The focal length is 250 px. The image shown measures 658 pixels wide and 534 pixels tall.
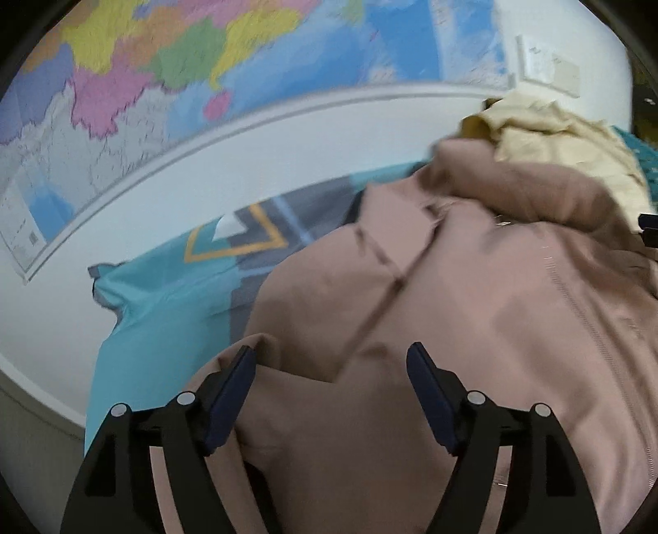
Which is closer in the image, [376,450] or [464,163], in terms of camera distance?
[376,450]

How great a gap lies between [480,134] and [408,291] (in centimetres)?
25.0

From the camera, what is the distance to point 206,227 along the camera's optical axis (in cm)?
31.2

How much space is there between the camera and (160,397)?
19.4 centimetres

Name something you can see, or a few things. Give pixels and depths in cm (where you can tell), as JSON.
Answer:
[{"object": "coloured wall map", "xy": [165, 62]}, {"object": "teal patterned sheet", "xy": [165, 296], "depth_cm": 30.9}, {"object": "large dusty-pink garment", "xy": [452, 308], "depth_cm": 15.4}]

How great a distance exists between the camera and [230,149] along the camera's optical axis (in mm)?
264

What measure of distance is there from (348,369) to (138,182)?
0.34 m

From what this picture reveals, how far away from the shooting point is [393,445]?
107 mm

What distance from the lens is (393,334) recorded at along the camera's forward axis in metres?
0.15

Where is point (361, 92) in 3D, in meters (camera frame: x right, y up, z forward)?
(0.040, 0.244, 0.251)

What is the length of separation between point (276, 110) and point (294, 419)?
310mm

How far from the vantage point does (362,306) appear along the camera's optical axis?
6.73 inches

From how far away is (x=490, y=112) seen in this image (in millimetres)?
220

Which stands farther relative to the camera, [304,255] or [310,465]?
[304,255]

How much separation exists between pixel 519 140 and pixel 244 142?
0.34m

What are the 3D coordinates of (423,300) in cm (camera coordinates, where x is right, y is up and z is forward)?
(6.2, -1.0, 16.0)

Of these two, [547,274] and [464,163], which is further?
[464,163]

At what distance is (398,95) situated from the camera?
260mm
